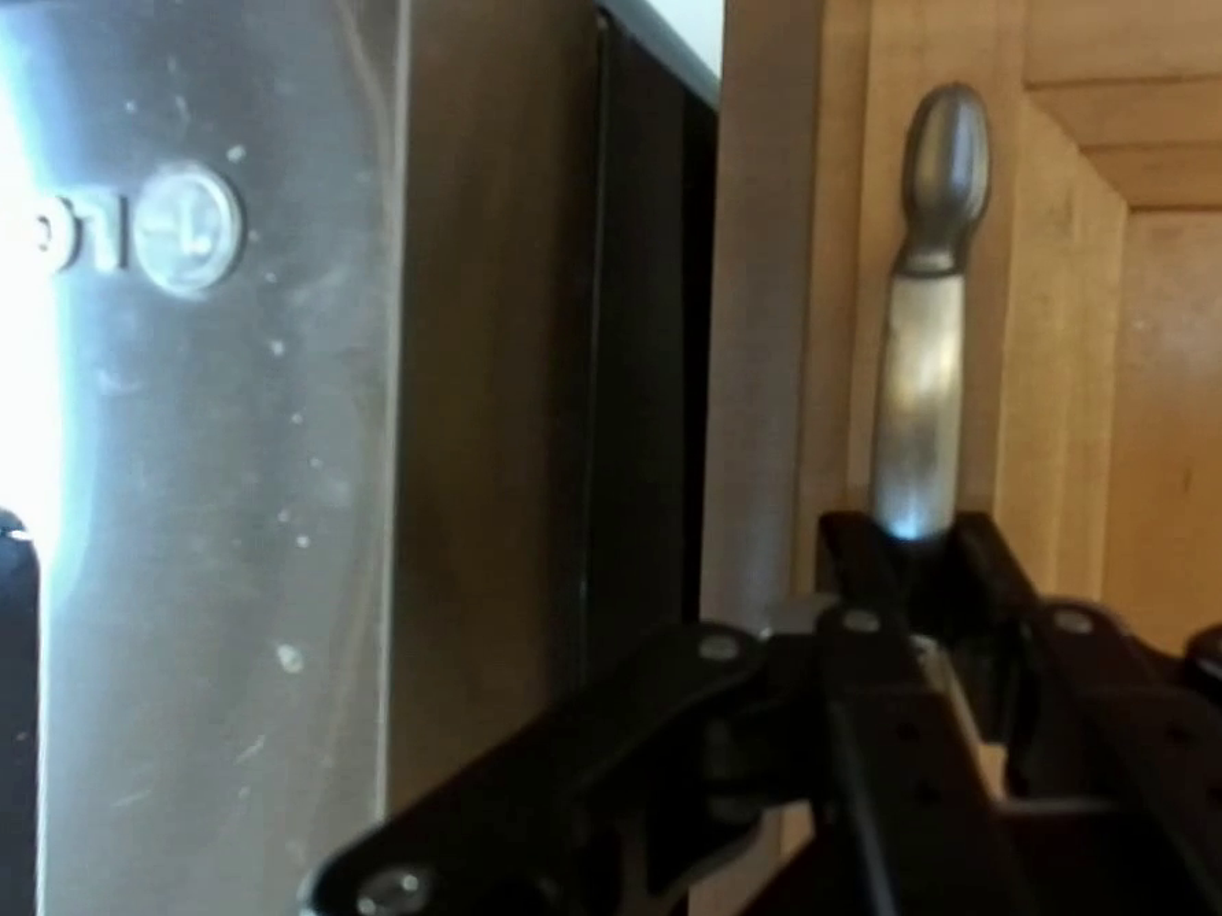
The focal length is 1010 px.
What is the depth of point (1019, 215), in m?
0.171
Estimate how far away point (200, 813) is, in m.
0.154
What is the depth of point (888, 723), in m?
0.099
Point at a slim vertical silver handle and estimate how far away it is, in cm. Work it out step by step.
Pixel: (916, 440)
Edge pixels: (888, 308), (964, 315)
Span in pixels = √((964 - 888)² + (315 - 308)²) = 76 px
Physical span ≈ 1.3 cm
Depth = focal length × physical span / span in pixels = 1010 × 1.3 / 76 = 17.3 cm
